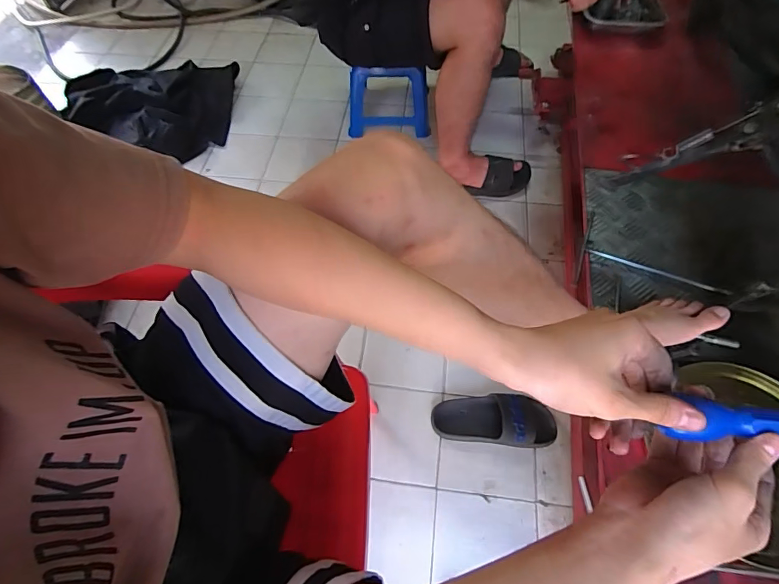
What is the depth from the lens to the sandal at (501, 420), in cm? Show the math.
Opposite edges: (431, 412), (557, 426)
Actual span parallel to the image plane ≈ 27.0 cm
Span in the image = √((557 − 431)² + (426 − 412)²) = 127 px
Focal length ≈ 430 px
Distance = focal length × actual span / span in the image = 430 × 27.0 / 127 = 91.4 cm
